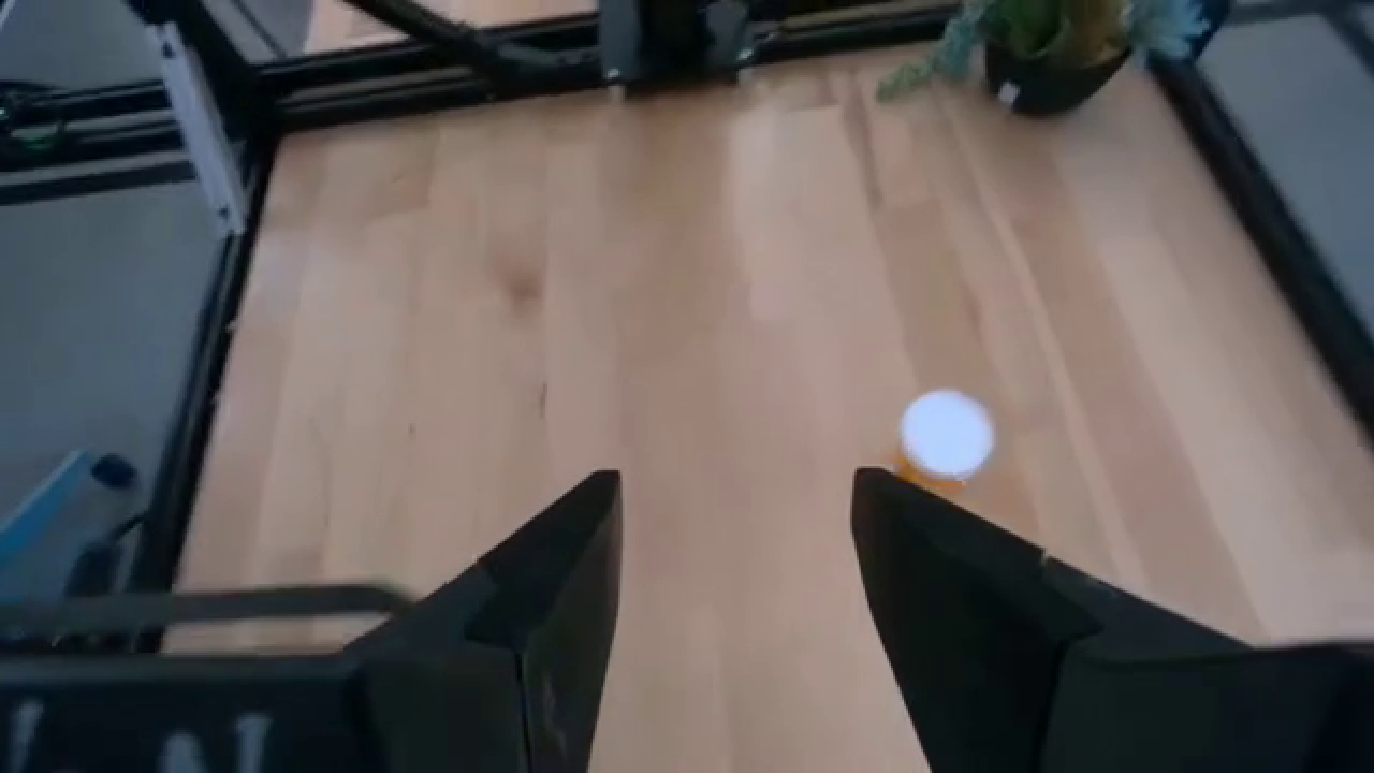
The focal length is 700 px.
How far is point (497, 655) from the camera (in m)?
0.056
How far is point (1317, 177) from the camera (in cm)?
46.8
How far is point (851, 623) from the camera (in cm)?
38.1
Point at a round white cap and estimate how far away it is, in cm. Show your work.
Location: (947, 421)
Edge pixels: (902, 433), (992, 433)
Apparent size = 992 − 902 = 90 px
True size ≈ 4.5 cm
Distance from the camera = focal length × true size / apparent size = 700 × 4.5 / 90 = 35.0 cm
